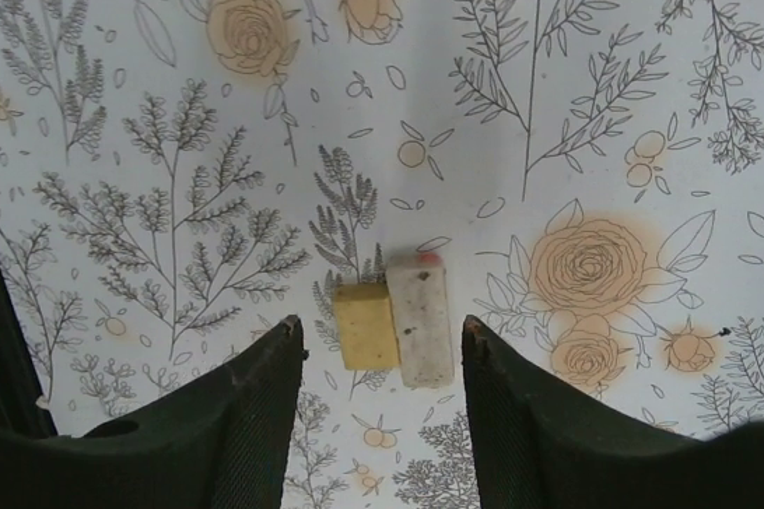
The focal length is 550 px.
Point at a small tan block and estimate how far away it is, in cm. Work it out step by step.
Pixel: (361, 305)
Edge pixels: (358, 284), (372, 370)
Size in the image = sqrt((372 - 358)**2 + (370 - 284)**2) = 87 px
Physical size ~ 3.4 cm
Distance = focal length * physical size / size in the image = 550 * 3.4 / 87 = 21.5 cm
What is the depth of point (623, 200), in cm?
18.6
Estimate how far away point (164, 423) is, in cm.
7.7
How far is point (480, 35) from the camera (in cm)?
16.6
